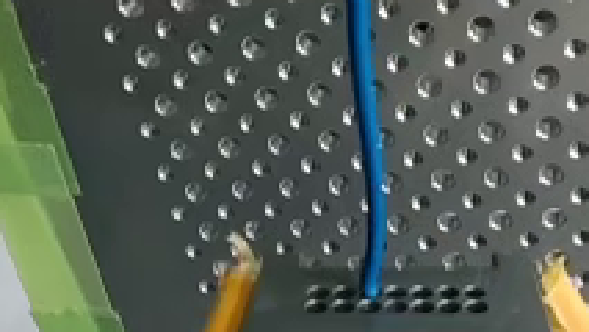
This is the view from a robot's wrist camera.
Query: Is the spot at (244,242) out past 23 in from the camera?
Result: no
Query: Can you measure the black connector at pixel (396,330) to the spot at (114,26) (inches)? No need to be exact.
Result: ~9 in
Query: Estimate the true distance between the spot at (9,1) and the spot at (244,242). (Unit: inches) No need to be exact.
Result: ~5 in
